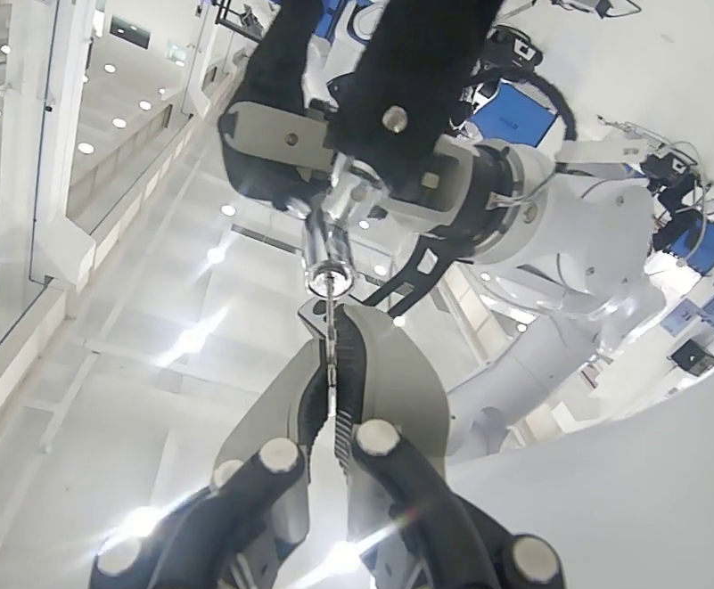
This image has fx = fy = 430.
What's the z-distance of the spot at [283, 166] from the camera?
~0.198 meters.
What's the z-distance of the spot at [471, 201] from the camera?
~0.242 meters.
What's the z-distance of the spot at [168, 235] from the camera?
~5.103 meters.
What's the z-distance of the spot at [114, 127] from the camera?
~5.458 meters.
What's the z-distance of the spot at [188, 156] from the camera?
~6.316 meters.
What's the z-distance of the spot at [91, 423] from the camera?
~3.172 meters.
